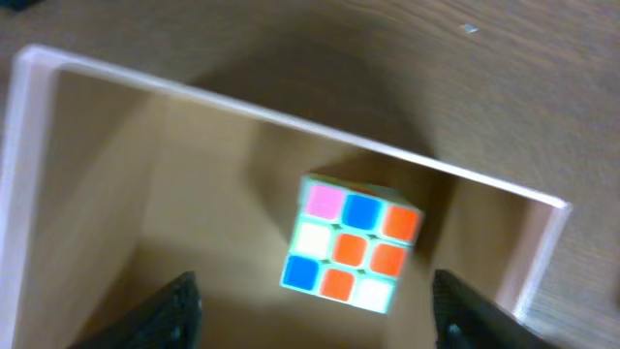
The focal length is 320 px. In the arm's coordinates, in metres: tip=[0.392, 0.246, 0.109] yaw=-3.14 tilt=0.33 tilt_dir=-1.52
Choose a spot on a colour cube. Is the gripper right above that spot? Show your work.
Colour cube: at (358, 222)
Going straight down, the gripper lands at: (309, 231)
Offset right in the picture ≈ 0.024 m
Offset up in the picture ≈ 0.005 m
Picture right, in the arm's axes = (cos(yaw), sin(yaw)) = (cos(-3.14), sin(-3.14)) = (-1.000, -0.002)
Picture up, in the arm's axes = (-sin(yaw), cos(yaw)) = (0.002, -1.000)
Move = offset right × picture right + offset up × picture up = 0.024 × (-1.000, -0.002) + 0.005 × (0.002, -1.000) = (-0.024, -0.005) m
New position = tip + move = (0.392, 0.246) + (-0.024, -0.005) = (0.368, 0.241) m
Distance to move = √((-0.024)² + (-0.005)²) = 0.025 m
Lined up (within 0.02 m)? 0.025 ≥ 0.02, so no
